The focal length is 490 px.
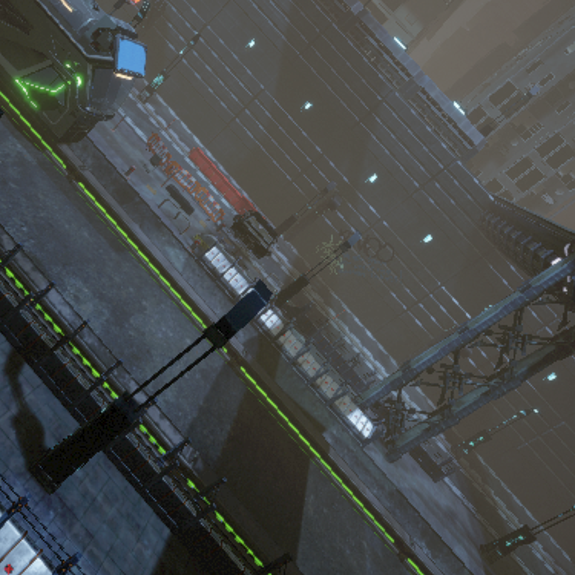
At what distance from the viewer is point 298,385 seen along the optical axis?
874 inches

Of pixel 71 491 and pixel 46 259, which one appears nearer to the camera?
pixel 71 491

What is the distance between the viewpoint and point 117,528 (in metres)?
10.3

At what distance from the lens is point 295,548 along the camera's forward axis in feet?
54.7

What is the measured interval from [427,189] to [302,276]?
47.2 ft

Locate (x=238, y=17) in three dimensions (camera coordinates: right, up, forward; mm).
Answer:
(-3331, 18415, 31105)

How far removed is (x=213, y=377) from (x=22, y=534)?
10910 millimetres

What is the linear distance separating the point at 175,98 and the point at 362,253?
17.3 m

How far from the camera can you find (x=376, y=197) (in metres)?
33.8

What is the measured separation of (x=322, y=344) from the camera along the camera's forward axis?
85.2ft

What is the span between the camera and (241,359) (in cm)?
2025

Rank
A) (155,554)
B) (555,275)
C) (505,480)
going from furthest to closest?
(505,480), (555,275), (155,554)

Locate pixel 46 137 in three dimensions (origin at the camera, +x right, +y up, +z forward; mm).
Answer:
(-9742, 6063, 18173)

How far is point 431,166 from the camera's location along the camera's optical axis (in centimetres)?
3259

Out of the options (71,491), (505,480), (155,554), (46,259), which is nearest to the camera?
(71,491)

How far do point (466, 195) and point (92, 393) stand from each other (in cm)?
2845

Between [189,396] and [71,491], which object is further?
[189,396]

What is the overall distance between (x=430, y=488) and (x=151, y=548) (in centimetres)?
1876

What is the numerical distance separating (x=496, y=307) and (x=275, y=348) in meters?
9.41

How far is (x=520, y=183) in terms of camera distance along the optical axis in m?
45.7

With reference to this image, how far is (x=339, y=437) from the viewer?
74.1ft

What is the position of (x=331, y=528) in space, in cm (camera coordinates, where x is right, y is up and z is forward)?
(140, -836, 1910)

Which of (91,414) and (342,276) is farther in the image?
(342,276)
